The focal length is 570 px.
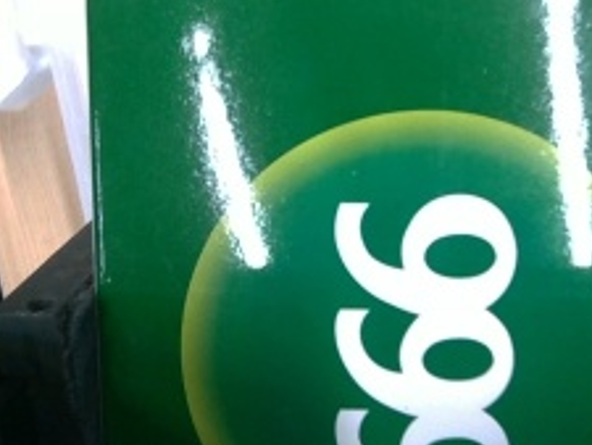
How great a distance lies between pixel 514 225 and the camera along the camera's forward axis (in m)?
0.065

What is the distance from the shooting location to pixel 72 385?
0.070m

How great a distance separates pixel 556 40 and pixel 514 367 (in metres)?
0.038

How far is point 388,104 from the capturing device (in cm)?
6.4

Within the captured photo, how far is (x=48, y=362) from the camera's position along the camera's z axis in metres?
0.069

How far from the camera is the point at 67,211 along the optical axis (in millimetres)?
274

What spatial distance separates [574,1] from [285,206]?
0.040 metres

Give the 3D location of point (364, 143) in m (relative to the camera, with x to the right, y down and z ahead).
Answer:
(0.008, -0.009, 0.065)

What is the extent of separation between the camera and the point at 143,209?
69mm

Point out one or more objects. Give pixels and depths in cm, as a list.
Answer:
- green carton (419, 230): 6.6 cm

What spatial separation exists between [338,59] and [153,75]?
0.021 meters

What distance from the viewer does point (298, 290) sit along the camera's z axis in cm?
6.8

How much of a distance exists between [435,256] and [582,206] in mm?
18

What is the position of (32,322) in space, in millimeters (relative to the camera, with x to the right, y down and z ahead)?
(-29, 11, 67)

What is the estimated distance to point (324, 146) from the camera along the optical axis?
6.5 cm
